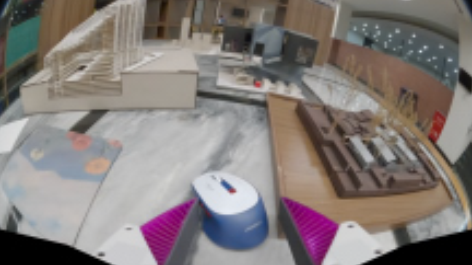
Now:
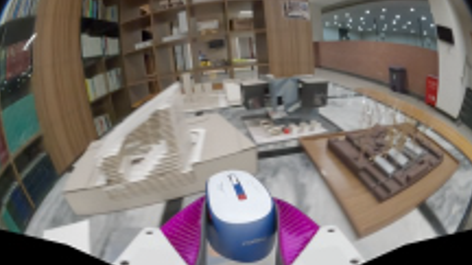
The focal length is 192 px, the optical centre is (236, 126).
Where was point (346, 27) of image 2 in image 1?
[372, 38]
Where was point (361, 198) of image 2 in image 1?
[312, 179]
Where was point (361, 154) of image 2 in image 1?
[333, 126]
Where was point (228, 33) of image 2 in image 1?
out of view
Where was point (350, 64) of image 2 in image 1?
[364, 71]
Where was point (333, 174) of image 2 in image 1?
[287, 137]
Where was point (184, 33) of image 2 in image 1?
out of view
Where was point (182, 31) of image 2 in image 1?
out of view
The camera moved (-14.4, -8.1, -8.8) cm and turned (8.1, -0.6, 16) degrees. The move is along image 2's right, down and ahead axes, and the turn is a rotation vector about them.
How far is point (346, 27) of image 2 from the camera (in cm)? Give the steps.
Same point in image 1: (372, 38)
Lens distortion: too large to triangulate
Estimated depth ≈ 628.7 cm
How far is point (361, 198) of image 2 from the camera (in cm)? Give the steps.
Same point in image 1: (312, 179)
Lens distortion: too large to triangulate
Estimated depth ≈ 34.4 cm
